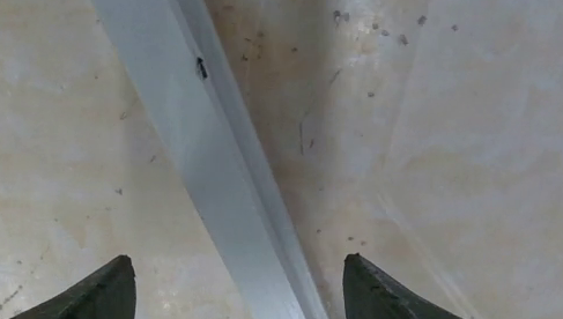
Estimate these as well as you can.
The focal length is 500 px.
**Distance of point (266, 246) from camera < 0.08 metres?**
No.

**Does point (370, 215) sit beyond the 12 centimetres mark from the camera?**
Yes.

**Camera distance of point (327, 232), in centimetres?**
~18.5 centimetres.

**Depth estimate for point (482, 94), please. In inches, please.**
~6.4 inches.

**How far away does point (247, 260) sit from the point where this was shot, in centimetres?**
~15.8 centimetres.

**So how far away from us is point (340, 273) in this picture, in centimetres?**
~19.5 centimetres.

